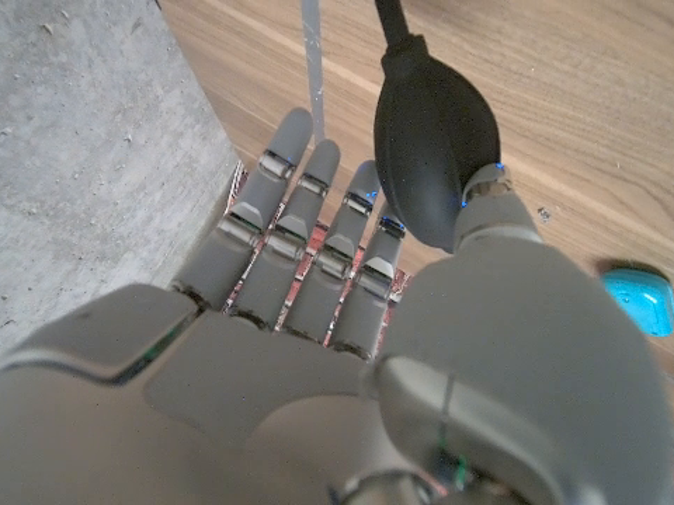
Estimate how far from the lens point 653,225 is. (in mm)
268 mm
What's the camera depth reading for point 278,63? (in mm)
339 mm
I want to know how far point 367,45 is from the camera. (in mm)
261 mm
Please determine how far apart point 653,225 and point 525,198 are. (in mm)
91 mm
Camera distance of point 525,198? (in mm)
318 mm
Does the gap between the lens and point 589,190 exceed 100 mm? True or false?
true
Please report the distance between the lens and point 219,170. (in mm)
654 mm
